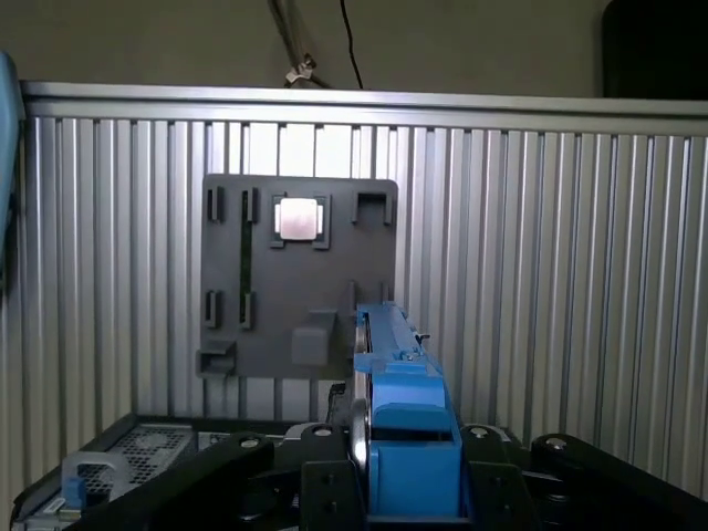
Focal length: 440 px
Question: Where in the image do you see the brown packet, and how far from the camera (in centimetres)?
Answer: brown packet not found

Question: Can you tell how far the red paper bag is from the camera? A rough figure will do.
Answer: not found

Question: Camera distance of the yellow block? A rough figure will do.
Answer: not in view

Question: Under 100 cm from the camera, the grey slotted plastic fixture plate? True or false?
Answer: true

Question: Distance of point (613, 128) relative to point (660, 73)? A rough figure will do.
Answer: 95 cm

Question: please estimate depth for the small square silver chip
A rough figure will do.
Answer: 45 cm

